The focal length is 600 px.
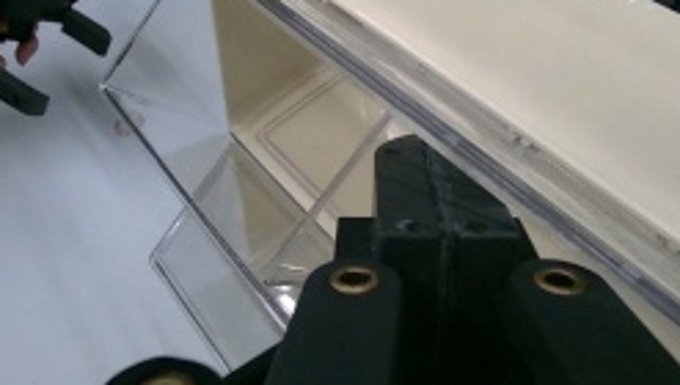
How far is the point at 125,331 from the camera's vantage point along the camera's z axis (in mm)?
432

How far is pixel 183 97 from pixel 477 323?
26.4 centimetres

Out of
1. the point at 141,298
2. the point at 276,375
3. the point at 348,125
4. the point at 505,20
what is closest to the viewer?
the point at 276,375

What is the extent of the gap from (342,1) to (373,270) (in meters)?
0.141

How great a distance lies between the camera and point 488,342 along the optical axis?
82 mm

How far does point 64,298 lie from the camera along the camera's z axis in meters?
0.457

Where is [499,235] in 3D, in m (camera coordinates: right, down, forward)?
(0.021, 0.006, 0.080)

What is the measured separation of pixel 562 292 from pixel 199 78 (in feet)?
0.922

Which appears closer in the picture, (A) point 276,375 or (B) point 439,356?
(A) point 276,375

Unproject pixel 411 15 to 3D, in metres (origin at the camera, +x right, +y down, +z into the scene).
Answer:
(0.023, -0.057, 0.186)

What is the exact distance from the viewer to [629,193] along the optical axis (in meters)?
0.141

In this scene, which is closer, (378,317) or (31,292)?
(378,317)

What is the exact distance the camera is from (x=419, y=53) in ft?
0.579

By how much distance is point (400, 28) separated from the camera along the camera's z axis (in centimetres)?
18.3

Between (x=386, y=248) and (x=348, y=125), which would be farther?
(x=348, y=125)

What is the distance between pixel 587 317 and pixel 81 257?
46.6cm

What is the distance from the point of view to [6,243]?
19.45 inches

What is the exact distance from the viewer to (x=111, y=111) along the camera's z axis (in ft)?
1.803

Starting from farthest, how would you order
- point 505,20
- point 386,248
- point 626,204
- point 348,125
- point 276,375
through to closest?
point 348,125 > point 505,20 > point 626,204 > point 386,248 > point 276,375

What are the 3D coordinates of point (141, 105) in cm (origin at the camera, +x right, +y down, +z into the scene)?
(-8.9, -3.9, 26.9)

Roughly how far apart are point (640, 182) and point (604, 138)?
0.015 m

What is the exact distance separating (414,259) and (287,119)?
256 mm

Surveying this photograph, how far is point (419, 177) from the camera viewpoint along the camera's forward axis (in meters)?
0.102
